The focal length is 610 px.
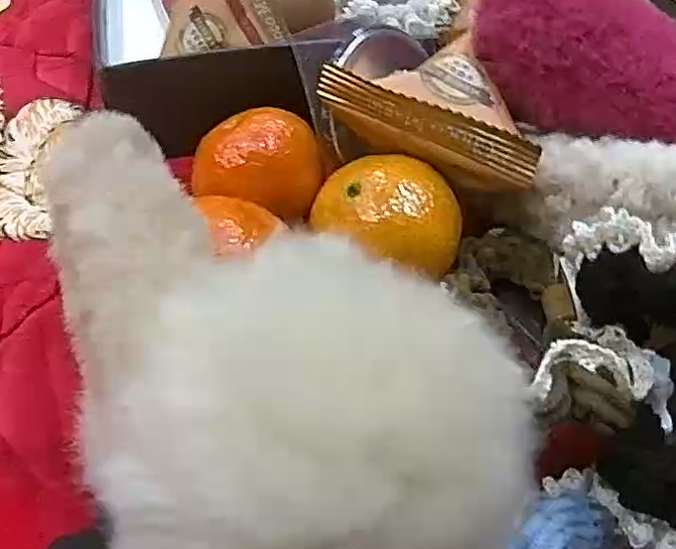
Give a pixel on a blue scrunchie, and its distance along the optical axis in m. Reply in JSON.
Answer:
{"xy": [553, 539], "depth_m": 0.110}

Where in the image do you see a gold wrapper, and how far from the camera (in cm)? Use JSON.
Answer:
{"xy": [429, 122], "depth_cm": 15.4}

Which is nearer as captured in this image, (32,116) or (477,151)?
(477,151)

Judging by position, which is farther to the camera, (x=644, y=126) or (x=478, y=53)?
(x=478, y=53)

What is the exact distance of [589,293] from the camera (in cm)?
12.8

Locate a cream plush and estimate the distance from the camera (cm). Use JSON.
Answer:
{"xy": [290, 445], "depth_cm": 6.2}

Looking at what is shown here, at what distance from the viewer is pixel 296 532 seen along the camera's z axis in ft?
0.196

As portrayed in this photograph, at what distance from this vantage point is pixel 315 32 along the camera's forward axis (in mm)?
180

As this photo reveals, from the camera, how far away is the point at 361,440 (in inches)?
2.44

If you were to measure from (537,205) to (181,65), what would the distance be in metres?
0.114

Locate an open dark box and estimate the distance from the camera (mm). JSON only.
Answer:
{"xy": [205, 92], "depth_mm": 188}

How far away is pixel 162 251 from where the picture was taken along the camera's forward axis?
8.1cm

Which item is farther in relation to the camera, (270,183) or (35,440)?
(270,183)

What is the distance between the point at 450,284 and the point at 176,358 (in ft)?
0.341

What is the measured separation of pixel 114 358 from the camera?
0.241ft

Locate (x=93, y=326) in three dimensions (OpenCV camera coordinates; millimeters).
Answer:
(-33, 7, 77)

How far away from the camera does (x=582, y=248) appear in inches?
4.89

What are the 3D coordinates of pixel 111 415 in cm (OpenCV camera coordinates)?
(-2.8, 1.7, 7.0)

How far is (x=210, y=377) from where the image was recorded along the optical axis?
0.214 ft

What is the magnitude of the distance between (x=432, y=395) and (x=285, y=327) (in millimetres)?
18

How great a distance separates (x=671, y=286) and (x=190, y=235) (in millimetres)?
87
